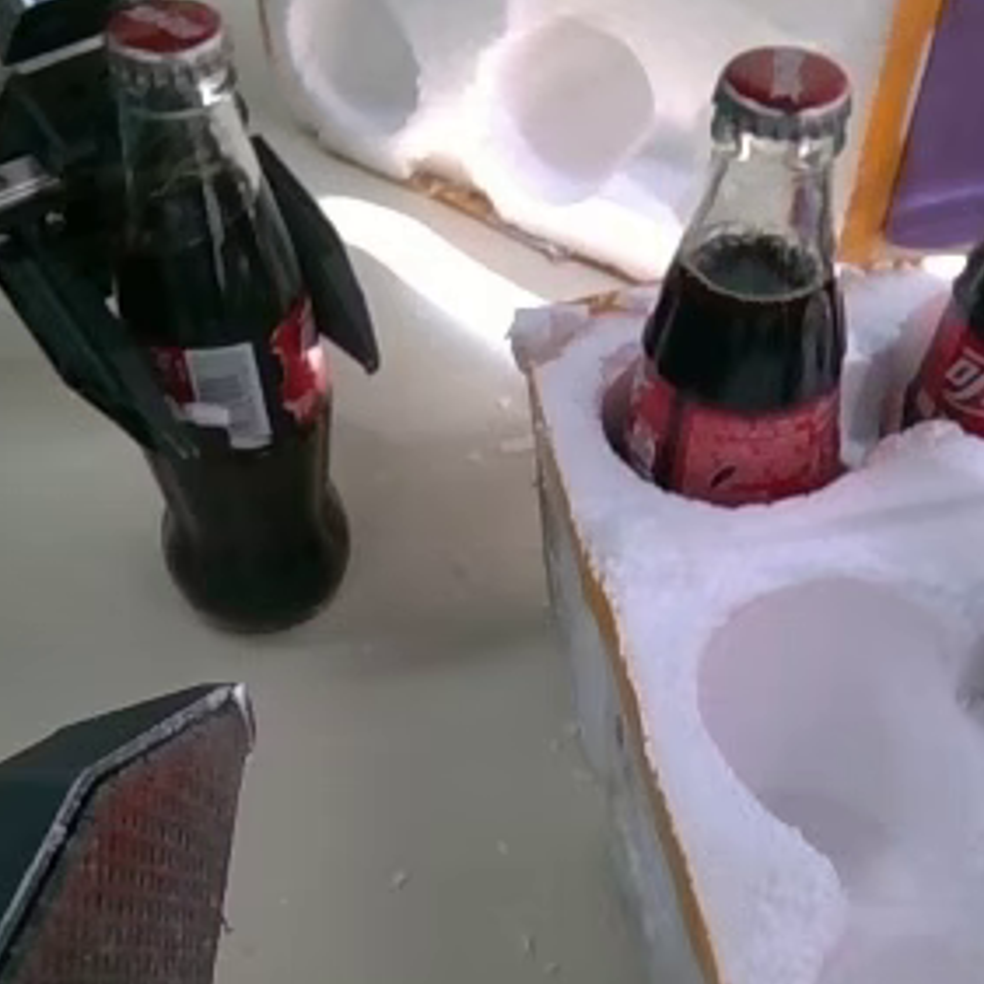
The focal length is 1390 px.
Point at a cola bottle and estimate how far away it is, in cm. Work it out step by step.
Pixel: (211, 295)
Edge pixels: (129, 331), (305, 298)
Apparent size = sqrt((305 - 129)^2 + (331 - 298)^2) = 179 px
True size: about 4.5 cm
Depth = focal length * true size / apparent size = 1390 * 4.5 / 179 = 34.9 cm
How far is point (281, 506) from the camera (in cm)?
38.7
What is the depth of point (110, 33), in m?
0.297
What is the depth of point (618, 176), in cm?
48.7
